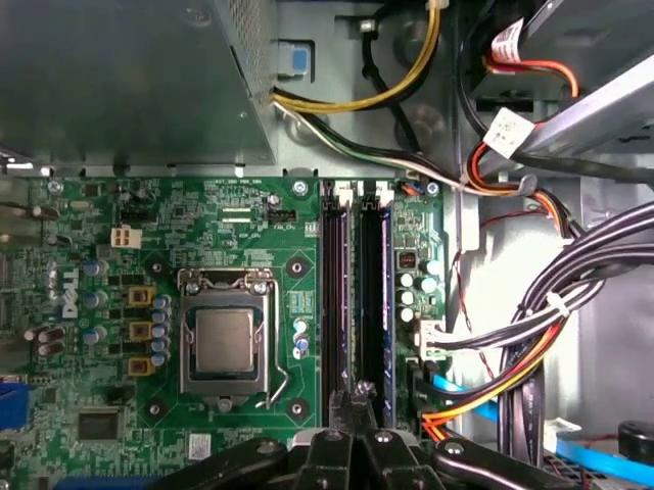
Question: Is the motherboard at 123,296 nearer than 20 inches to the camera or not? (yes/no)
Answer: yes

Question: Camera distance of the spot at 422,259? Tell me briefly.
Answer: It's 8.7 inches away.

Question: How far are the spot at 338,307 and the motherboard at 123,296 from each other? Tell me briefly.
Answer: It's about 4.5 inches.

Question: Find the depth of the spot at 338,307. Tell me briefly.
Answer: It's 8.5 inches away.

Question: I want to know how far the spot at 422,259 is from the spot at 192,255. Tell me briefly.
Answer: Straight line: 4.9 inches.

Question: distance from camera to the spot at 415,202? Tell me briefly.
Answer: Looks like 8.8 inches.

